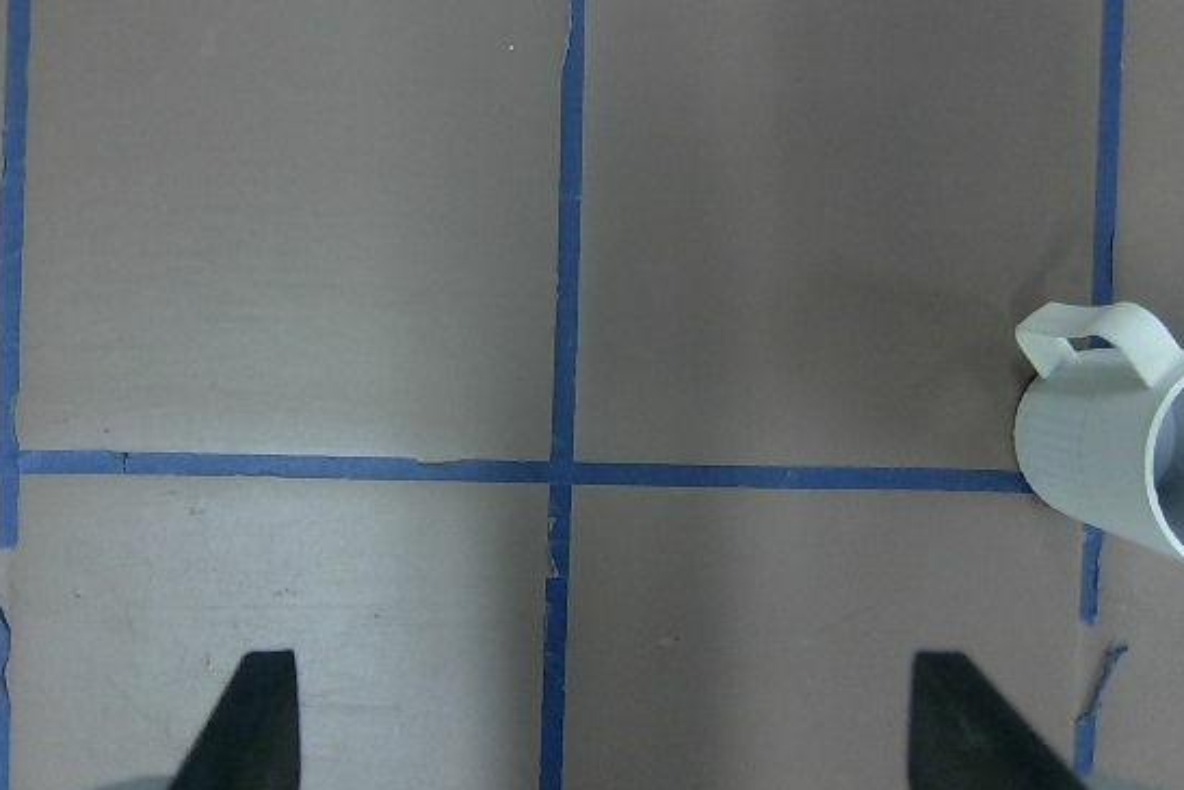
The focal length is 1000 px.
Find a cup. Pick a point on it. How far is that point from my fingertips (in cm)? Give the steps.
Where the fingertips would meet: pixel (596, 675), depth ≈ 16.0 cm
Cup: pixel (1111, 418), depth ≈ 38.1 cm
Forward = object depth - fingertip depth = 38.1 - 16.0 = 22.1 cm
Right of the fingertips ≈ 21.3 cm
Down from the fingertips ≈ -1.8 cm
Distance = √(forward² + right² + down²) = √(22.1² + 21.3² + (-1.8)²) = 30.7 cm
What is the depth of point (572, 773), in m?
0.444
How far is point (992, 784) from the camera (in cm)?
11.9
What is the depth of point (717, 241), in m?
0.445
